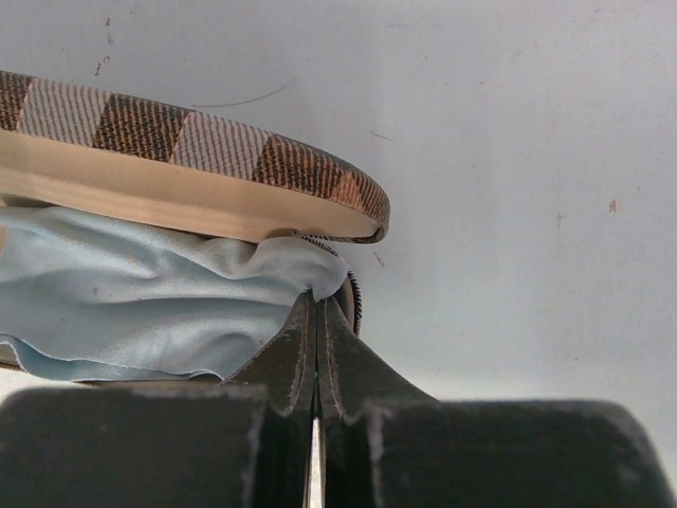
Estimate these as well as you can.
Is the pale blue cloth near (x=124, y=303) at less than 30 cm from the camera?
Yes

Give an estimate of the distance between the spot at pixel (x=387, y=153) and the pale blue cloth near (x=124, y=303).
10.2 cm

Estimate how far from the lens the spot at pixel (x=387, y=153) is.
15.3 cm

